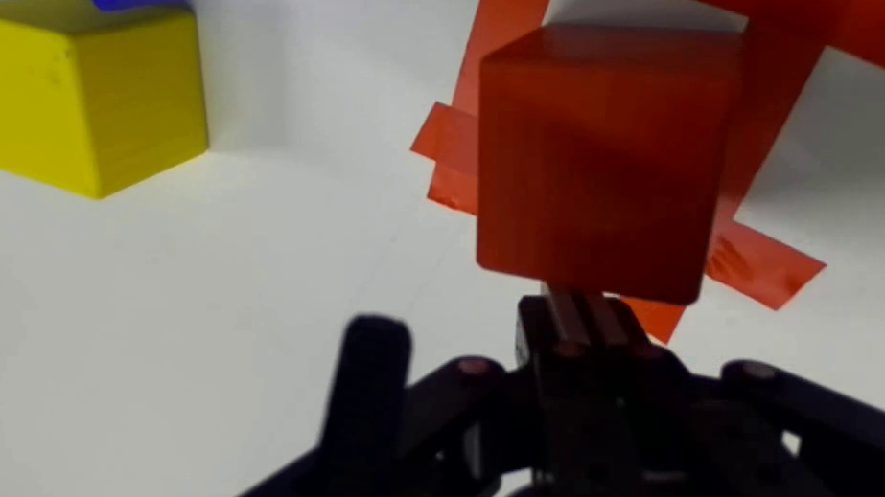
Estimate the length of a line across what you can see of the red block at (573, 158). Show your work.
Real span ~ 4.8 cm
Edges: (480, 151), (720, 169)
Span in the image = sqrt((720 - 480)**2 + (169 - 151)**2) = 241 px
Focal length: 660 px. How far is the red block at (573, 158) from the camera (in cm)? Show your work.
Depth = focal length * real span / span in the image = 660 * 4.8 / 241 = 13.1 cm
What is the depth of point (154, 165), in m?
0.212
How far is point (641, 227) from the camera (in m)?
0.134
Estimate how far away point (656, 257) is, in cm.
13.6
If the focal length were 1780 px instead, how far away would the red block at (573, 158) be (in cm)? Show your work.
Depth = focal length * real span / span in the image = 1780 * 4.8 / 241 = 35.5 cm
